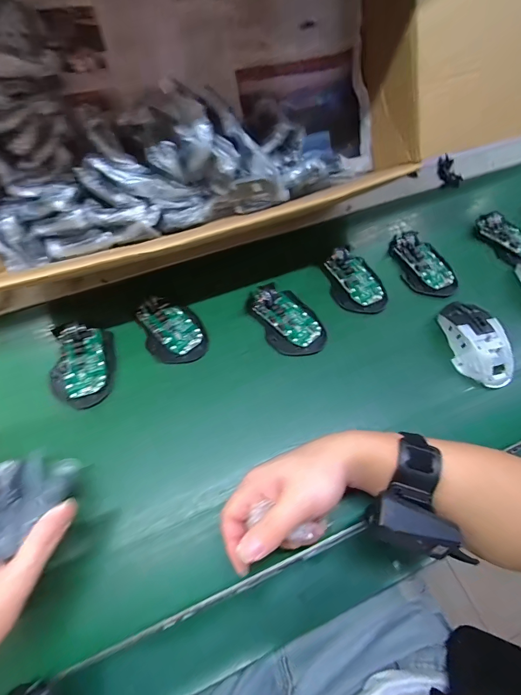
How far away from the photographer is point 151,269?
53.8cm

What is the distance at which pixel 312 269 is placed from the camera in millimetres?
523

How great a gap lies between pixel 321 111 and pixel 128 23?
0.26 m

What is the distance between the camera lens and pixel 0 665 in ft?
0.97

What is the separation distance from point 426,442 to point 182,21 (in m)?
0.56

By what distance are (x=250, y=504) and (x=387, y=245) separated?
0.41 metres

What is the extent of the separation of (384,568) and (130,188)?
0.47 meters

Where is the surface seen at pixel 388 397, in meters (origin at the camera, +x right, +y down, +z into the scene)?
(0.184, 0.072, 0.506)

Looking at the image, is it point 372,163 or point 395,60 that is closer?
point 395,60

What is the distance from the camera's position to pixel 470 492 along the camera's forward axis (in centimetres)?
29.9

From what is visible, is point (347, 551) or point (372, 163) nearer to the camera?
point (347, 551)

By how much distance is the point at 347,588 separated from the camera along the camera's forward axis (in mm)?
325

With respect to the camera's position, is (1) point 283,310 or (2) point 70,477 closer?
(2) point 70,477

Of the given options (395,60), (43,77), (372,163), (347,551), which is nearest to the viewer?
(347,551)

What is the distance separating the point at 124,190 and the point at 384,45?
33.8 cm

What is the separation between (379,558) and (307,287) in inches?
13.88

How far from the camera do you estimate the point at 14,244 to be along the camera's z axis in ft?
1.30

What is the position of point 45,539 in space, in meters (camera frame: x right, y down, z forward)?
(-0.166, 0.148, 0.271)

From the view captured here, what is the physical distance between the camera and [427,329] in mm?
465

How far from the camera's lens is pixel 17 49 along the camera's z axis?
0.34 meters

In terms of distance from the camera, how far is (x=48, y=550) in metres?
0.27

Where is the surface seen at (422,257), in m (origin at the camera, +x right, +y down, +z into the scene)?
(0.230, -0.128, 0.500)

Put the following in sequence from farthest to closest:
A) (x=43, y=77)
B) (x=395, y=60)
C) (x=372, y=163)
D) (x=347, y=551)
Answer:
1. (x=372, y=163)
2. (x=395, y=60)
3. (x=43, y=77)
4. (x=347, y=551)
